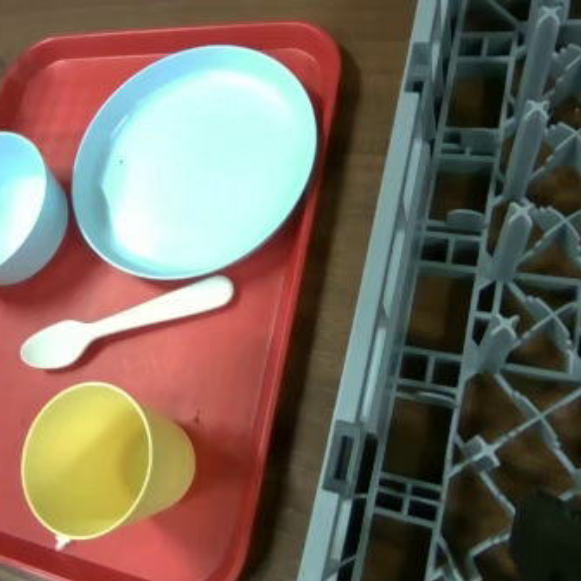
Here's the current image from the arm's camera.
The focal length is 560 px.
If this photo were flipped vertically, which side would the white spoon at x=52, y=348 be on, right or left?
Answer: Left.
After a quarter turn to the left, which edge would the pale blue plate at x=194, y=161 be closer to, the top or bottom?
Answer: Bottom.
